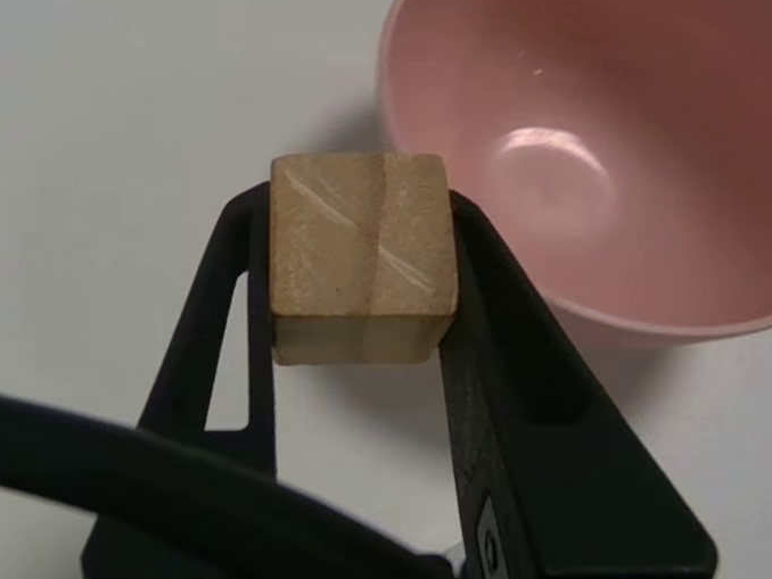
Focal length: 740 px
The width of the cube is 3 cm.
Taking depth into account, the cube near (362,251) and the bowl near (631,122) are 20 cm apart.
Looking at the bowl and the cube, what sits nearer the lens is the cube.
